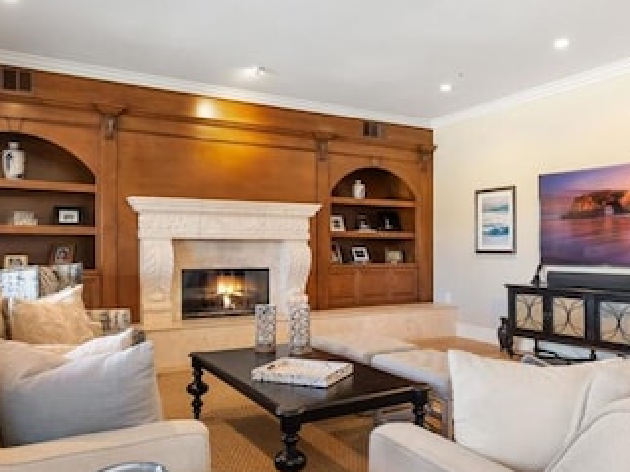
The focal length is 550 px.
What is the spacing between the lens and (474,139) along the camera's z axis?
249 inches

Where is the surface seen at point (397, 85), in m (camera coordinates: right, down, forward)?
(0.86, -1.52, 5.55)

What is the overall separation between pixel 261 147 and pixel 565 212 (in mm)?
3149

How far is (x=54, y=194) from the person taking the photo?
550 cm

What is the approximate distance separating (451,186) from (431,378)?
4.29 m

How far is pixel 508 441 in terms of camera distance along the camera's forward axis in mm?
1282

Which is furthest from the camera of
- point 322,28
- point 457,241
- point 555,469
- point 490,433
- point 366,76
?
point 457,241

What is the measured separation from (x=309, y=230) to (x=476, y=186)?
2.00 metres

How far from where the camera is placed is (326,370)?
274 cm

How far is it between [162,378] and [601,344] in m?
3.68

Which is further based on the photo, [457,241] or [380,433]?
[457,241]

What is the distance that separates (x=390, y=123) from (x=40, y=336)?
487cm

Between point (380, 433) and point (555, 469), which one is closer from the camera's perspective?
point (555, 469)

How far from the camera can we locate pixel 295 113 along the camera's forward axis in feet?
20.1

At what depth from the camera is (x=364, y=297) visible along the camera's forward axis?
6604mm

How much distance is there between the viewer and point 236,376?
2.90 m

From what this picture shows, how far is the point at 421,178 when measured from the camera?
22.8 ft

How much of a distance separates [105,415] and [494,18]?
3529 millimetres

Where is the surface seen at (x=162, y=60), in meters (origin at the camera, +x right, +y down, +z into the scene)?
(-1.30, -1.53, 4.96)

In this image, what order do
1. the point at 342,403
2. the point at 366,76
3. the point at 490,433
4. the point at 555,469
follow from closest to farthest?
1. the point at 555,469
2. the point at 490,433
3. the point at 342,403
4. the point at 366,76

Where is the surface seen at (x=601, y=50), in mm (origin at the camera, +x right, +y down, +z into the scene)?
(2347, -1514, 4333)

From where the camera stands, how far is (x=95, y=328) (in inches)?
137

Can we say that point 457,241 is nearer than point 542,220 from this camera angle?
No
